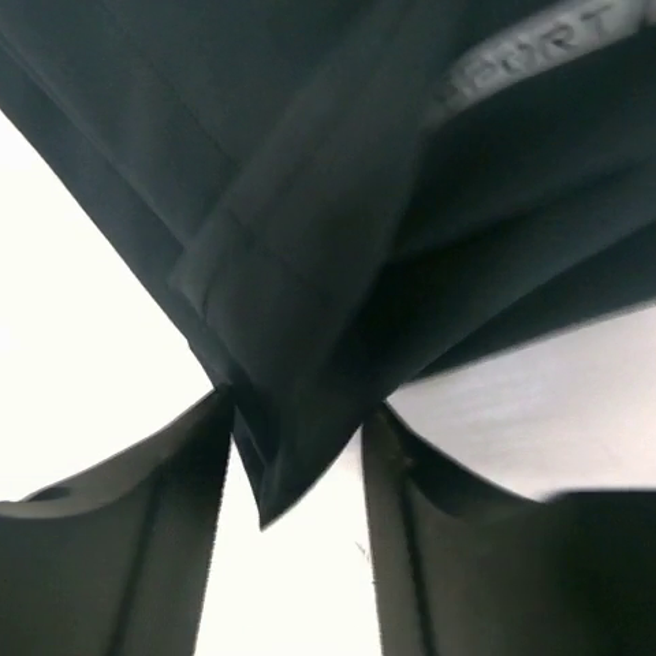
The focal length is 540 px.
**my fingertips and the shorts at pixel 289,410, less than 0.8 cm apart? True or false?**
False

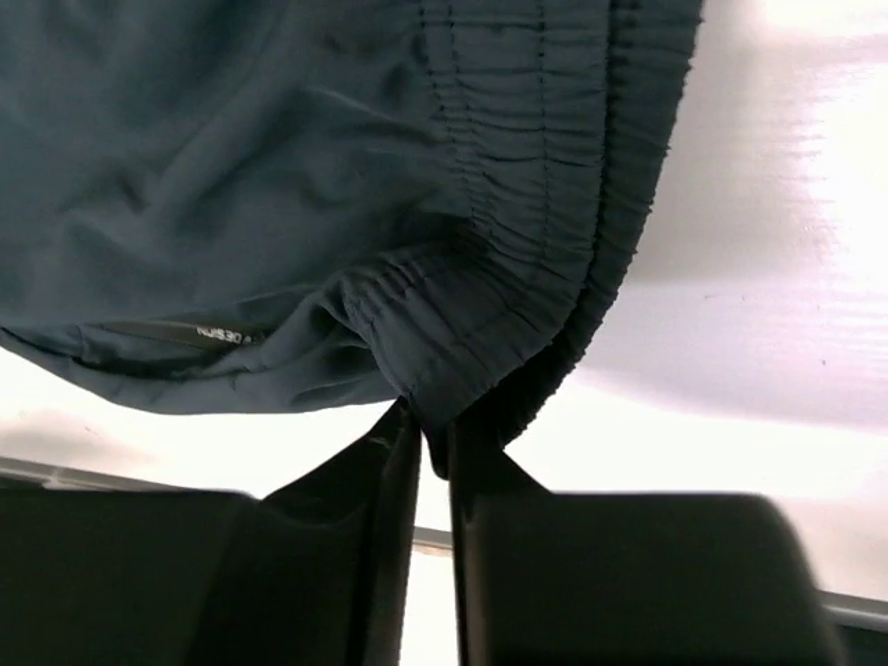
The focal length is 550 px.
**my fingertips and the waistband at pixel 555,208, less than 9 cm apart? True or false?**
True

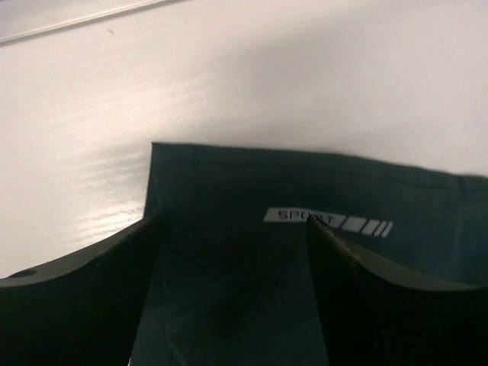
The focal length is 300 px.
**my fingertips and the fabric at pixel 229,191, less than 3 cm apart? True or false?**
True

